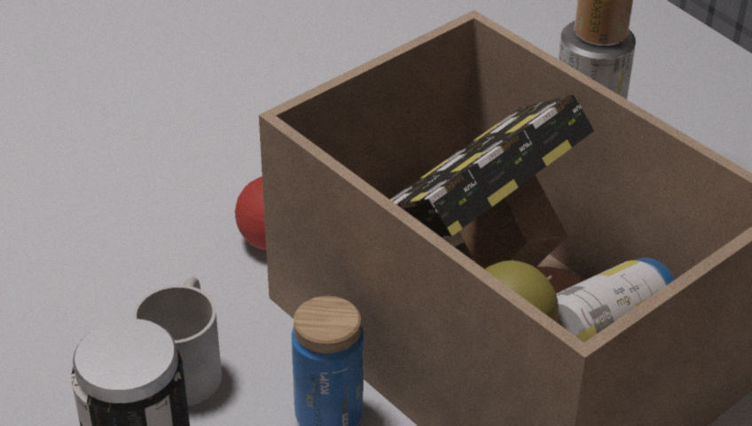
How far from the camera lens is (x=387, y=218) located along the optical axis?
1.115 meters

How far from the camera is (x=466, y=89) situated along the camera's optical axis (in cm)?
137.5

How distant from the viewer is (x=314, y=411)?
1192 mm

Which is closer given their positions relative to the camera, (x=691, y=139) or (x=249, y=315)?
(x=691, y=139)

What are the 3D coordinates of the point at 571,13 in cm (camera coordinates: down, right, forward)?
(-24.9, 24.4, 174.0)

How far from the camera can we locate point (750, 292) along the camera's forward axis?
3.736 feet

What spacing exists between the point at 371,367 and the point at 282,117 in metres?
0.237

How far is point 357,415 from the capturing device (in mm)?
1214

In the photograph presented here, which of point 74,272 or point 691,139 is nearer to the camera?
point 691,139

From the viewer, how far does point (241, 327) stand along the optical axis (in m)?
1.317

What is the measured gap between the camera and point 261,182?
4.497ft

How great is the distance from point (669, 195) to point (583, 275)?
0.568 feet

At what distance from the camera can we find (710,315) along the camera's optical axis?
1.106 metres

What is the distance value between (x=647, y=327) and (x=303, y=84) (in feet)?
2.265

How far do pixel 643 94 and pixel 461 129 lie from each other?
0.308m

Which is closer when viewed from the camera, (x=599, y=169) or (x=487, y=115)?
(x=599, y=169)

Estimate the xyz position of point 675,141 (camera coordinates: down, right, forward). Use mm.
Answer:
(-61, 255, 1188)
